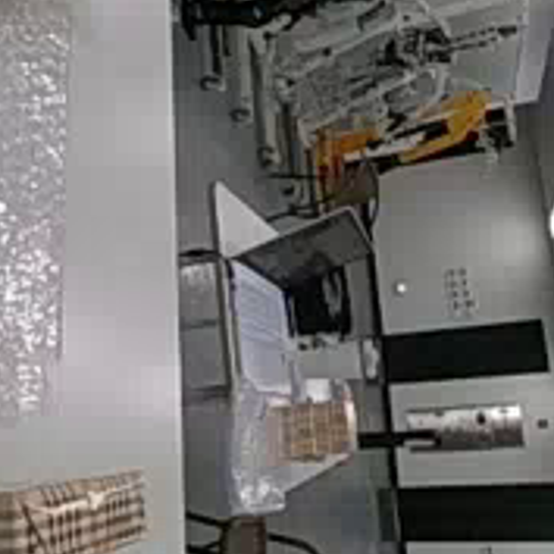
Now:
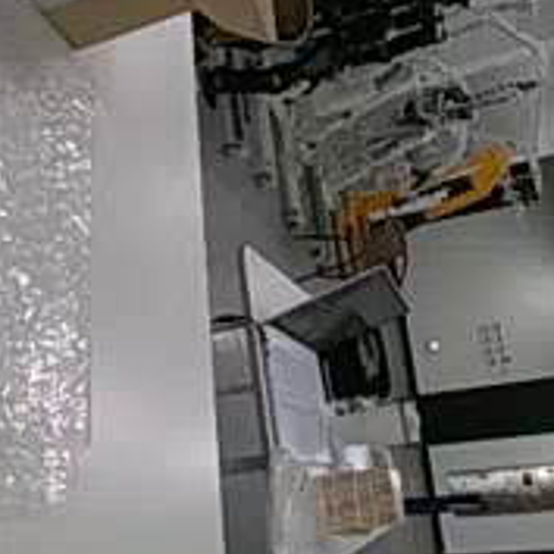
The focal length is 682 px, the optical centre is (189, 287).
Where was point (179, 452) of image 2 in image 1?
[144, 374]
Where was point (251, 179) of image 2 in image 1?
[228, 116]
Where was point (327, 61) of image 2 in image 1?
out of view
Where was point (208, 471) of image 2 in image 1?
[170, 392]
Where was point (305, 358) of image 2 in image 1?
[271, 294]
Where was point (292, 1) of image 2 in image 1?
out of view
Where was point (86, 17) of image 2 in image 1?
out of view
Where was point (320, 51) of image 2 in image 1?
out of view
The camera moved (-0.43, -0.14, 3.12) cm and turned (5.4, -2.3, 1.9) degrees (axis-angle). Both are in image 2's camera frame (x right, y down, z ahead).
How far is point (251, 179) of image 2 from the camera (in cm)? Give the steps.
In image 1: (228, 116)
Lens distortion: small
Corrected for the turn = (228, 116) rotated by (-5.4, 2.3, -1.9) degrees = (250, 181)
Parallax in y = 181 − 179 = 2 px, too small to triangulate
Depth ≈ 413.7 cm
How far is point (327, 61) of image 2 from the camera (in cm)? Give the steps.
In image 1: out of view, so can't triangulate
Depth ≈ 338.5 cm
